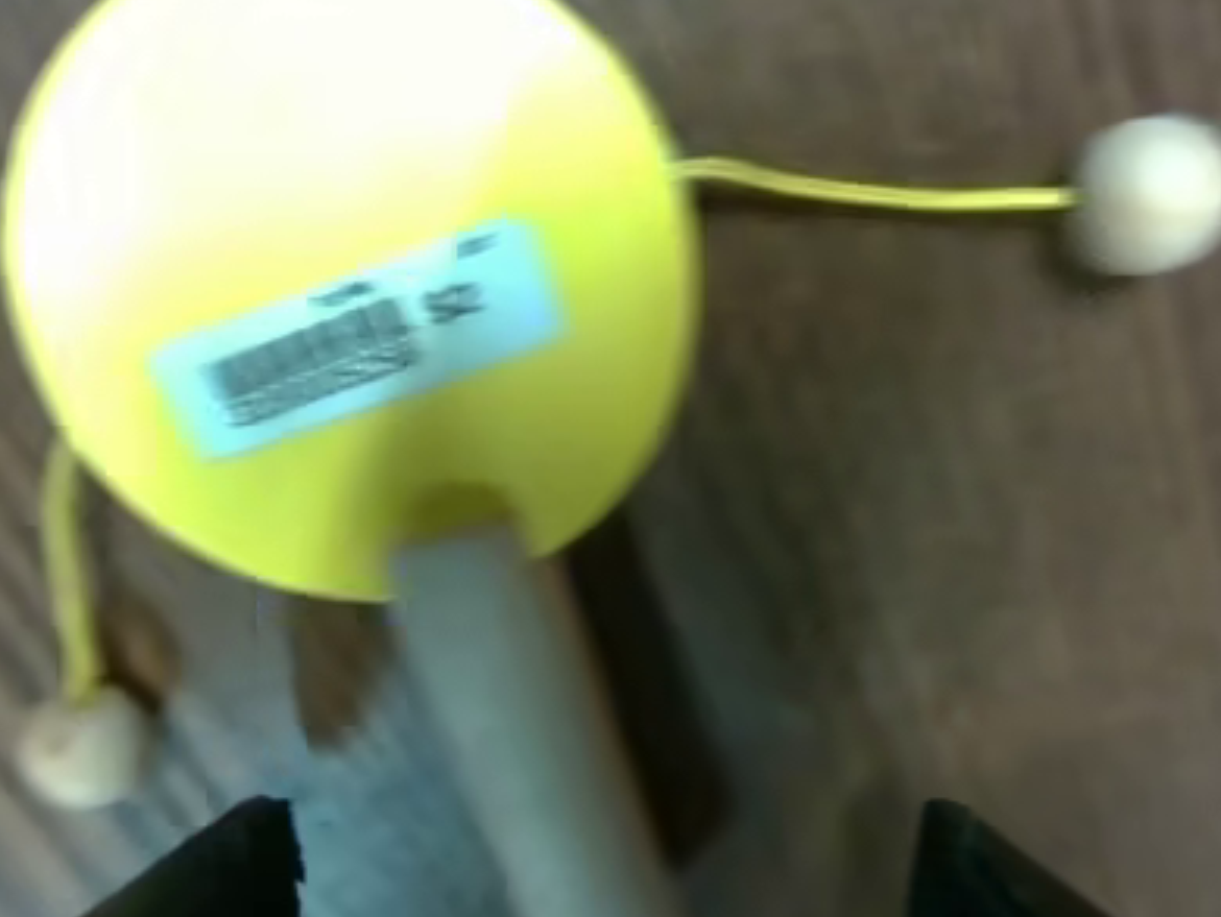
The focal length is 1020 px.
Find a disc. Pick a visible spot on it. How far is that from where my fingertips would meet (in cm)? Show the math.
Where the fingertips would meet: at (598, 850), depth ≈ 9.5 cm
Disc: at (352, 264), depth ≈ 7.6 cm
Forward = object depth - fingertip depth = 7.6 - 9.5 = -1.9 cm
Right of the fingertips ≈ -1.8 cm
Down from the fingertips ≈ -5.1 cm
Distance = sqrt(forward^2 + right^2 + down^2) = sqrt((-1.9)^2 + (-1.8)^2 + (-5.1)^2) = 5.7 cm
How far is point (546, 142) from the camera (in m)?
0.073
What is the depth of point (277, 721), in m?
0.103
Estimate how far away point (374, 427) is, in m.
0.081
